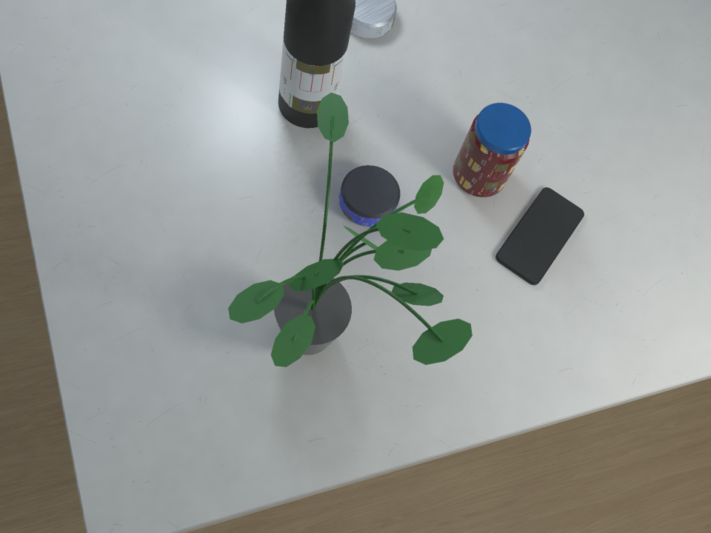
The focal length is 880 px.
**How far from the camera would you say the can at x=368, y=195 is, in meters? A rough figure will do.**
1.2 m.

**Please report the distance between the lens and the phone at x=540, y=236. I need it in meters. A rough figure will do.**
1.3 m.

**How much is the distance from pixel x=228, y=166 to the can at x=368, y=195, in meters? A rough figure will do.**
0.2 m.

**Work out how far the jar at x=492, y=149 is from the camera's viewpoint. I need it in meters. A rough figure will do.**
1.2 m.

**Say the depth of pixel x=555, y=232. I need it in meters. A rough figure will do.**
1.3 m.

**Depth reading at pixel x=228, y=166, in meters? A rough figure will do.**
1.3 m.

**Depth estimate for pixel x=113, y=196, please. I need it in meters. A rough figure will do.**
1.2 m.

